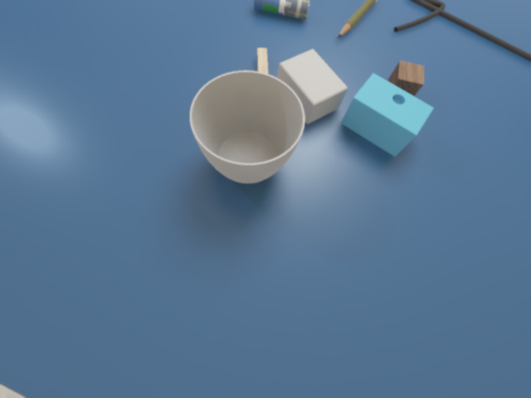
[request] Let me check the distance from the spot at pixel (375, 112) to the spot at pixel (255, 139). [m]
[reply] 0.122 metres.
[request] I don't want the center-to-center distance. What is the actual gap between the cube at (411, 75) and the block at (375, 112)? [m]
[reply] 0.026 metres.
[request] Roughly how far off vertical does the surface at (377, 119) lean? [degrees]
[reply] 0°.
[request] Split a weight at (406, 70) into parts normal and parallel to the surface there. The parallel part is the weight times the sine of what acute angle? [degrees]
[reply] 0°.
